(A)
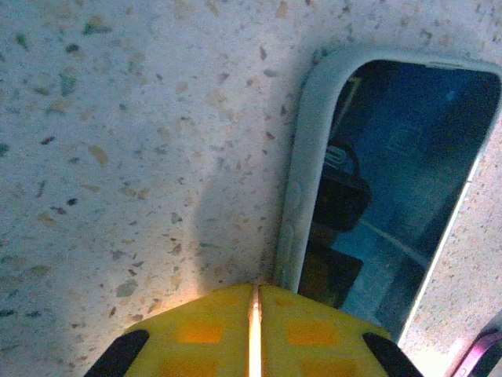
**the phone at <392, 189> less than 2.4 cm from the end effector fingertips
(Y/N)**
N

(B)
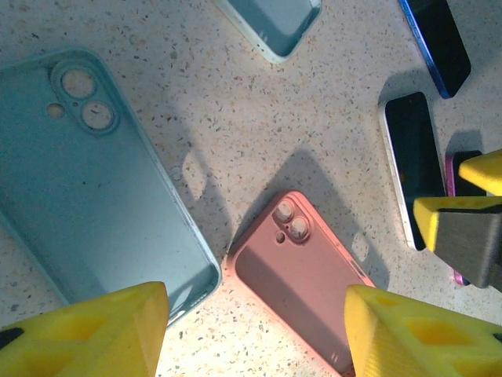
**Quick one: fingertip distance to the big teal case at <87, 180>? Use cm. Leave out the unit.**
11.1

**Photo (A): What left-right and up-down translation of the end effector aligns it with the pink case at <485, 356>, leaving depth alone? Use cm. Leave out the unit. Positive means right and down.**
+19.5, +17.0

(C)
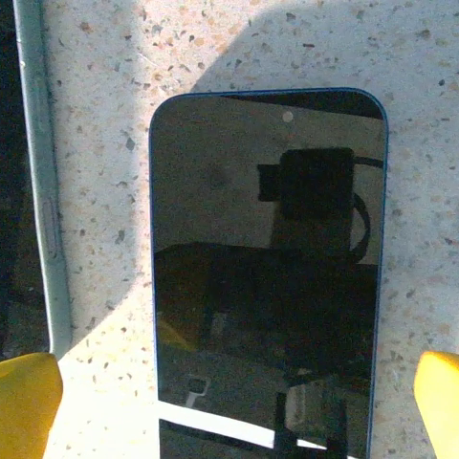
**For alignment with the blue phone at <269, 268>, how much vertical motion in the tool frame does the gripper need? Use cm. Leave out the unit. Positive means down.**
-1.0

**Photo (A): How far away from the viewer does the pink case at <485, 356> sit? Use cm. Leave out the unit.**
25.6

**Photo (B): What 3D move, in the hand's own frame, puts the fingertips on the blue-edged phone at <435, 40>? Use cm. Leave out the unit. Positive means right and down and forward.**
+19.0, -6.7, +29.3

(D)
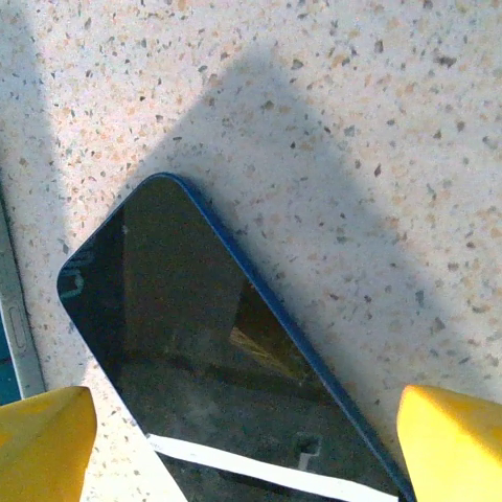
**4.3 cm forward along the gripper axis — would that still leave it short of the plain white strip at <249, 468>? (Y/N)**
N

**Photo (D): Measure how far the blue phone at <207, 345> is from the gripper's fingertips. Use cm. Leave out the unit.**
4.4

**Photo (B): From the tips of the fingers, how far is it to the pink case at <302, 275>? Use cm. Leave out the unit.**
13.7

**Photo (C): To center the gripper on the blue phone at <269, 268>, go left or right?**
right

